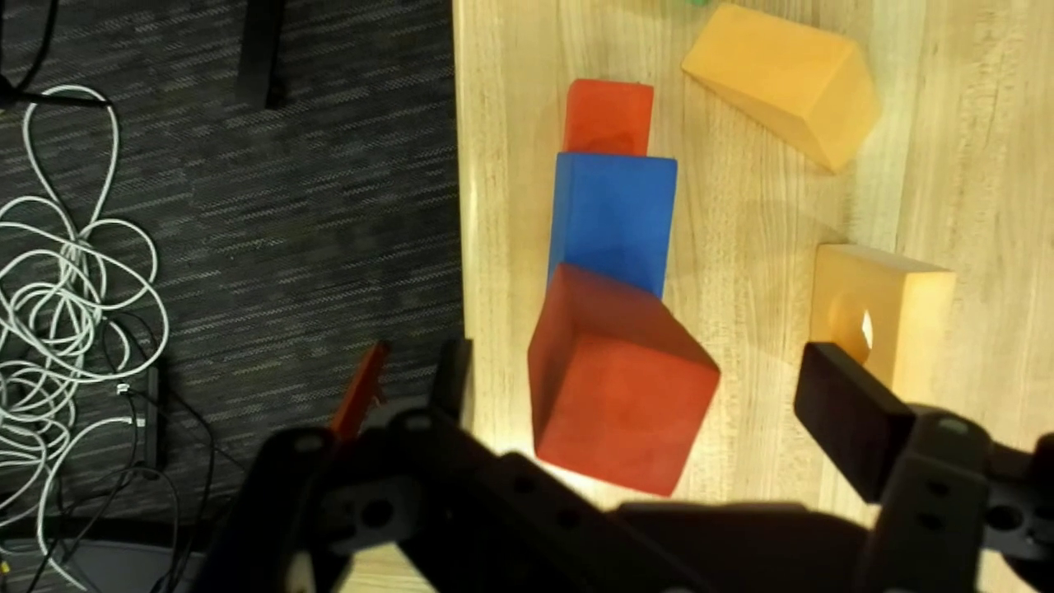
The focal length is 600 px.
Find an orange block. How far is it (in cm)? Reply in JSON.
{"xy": [609, 105], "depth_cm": 27.3}
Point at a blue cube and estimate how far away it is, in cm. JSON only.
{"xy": [613, 200], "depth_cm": 20.9}
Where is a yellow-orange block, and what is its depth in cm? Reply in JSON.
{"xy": [883, 293], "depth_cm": 27.1}
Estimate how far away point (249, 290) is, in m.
1.27
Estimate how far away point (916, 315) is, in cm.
25.9
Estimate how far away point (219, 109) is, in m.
1.18
